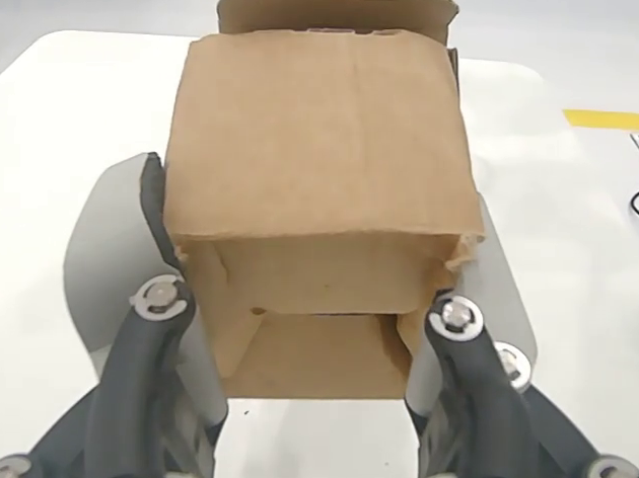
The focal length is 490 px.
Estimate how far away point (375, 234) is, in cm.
9.9
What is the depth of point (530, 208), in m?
0.390
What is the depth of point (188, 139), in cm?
11.5
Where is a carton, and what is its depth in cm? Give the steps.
Position in the image: (321, 193)
Opposite edges: (165, 196), (477, 196)
Size in the image = 477 - 165 = 312 px
Real size ≈ 6.8 cm
Distance from the camera = focal length × real size / size in the image = 490 × 6.8 / 312 = 10.7 cm
